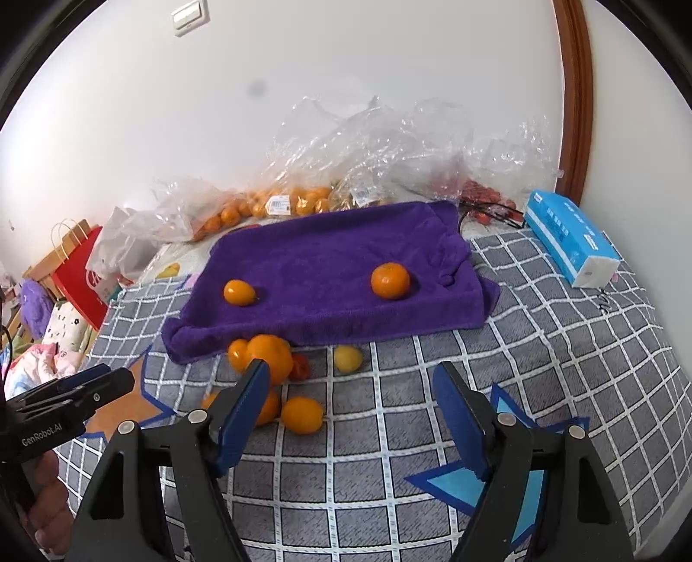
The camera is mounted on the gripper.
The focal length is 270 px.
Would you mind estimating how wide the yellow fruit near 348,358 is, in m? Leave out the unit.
0.026

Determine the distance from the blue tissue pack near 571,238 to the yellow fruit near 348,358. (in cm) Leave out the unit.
30.2

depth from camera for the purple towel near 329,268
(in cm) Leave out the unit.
34.0

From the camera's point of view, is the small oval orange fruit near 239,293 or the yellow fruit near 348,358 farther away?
small oval orange fruit

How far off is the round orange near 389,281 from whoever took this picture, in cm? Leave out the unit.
27.2

